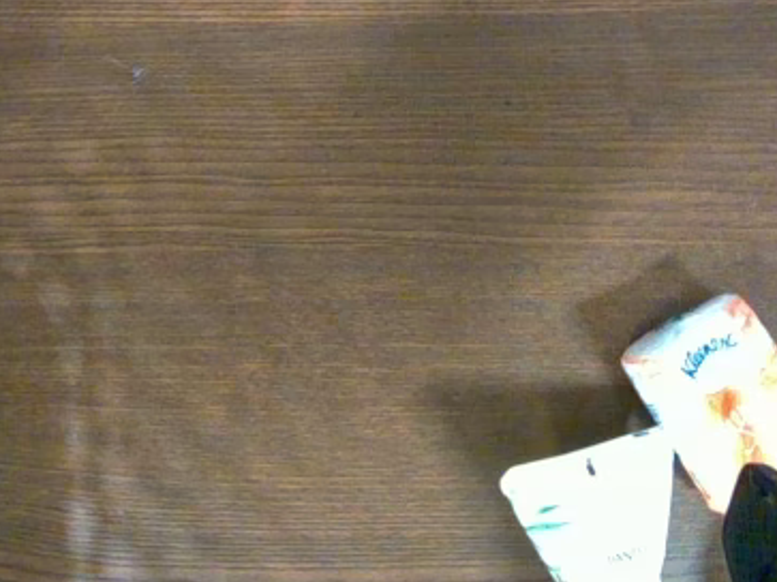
how much further does the gripper need to advance to be level with the tube
No need to be exact.
Answer: 0.13 metres
The tube, relative to the gripper: left side or right side?
Answer: right
